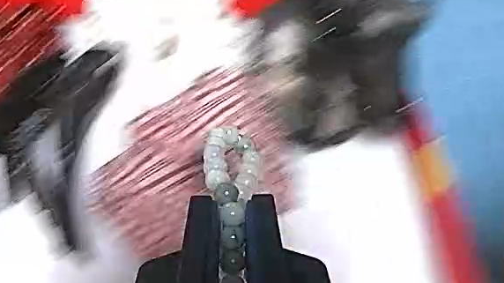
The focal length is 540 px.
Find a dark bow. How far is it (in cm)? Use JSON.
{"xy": [344, 46], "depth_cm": 23.4}
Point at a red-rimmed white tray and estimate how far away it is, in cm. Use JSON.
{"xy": [427, 138], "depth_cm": 22.4}
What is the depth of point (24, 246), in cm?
19.8
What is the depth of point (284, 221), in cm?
21.8
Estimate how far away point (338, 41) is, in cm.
23.7
